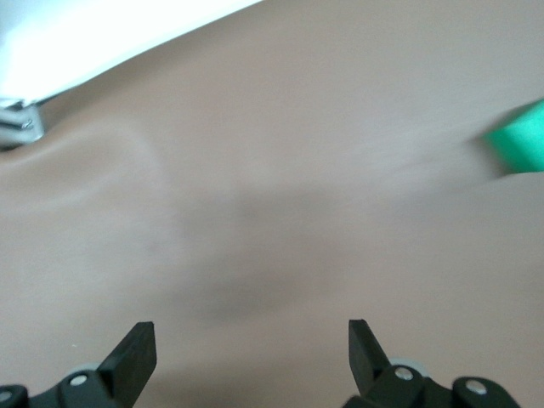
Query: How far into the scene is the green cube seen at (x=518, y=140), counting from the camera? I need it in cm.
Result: 27.8
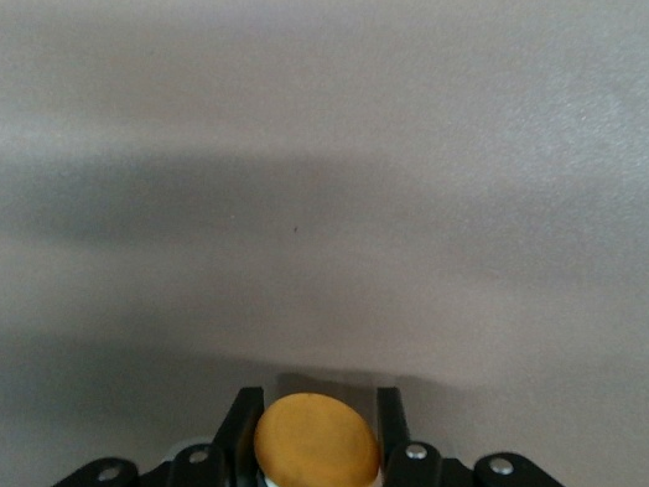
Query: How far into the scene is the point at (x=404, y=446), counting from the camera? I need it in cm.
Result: 11.8
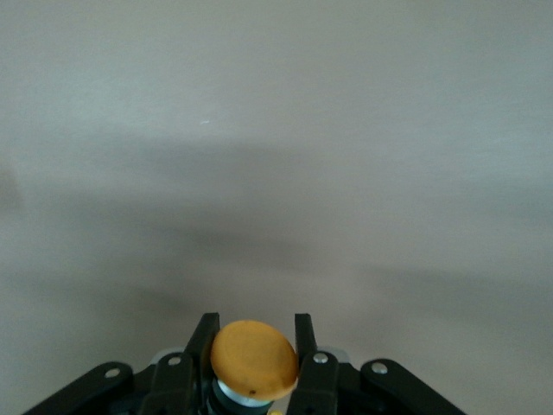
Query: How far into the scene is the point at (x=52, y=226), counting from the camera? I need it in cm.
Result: 33.9
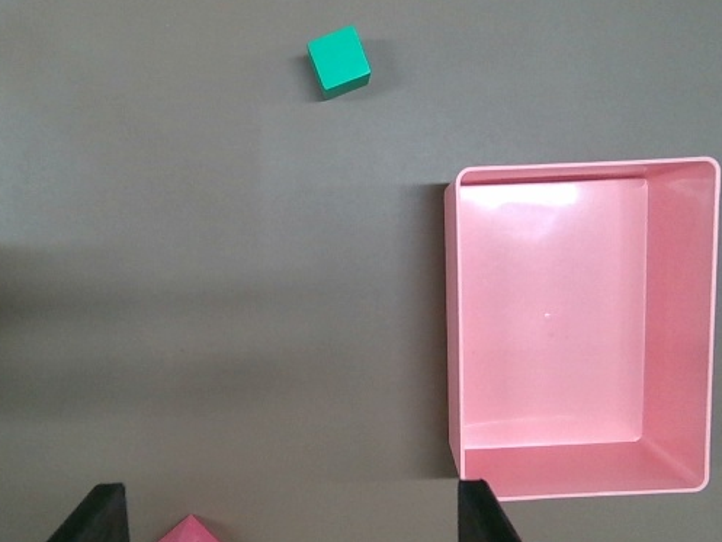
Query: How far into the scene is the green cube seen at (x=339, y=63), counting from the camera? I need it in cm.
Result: 54.8
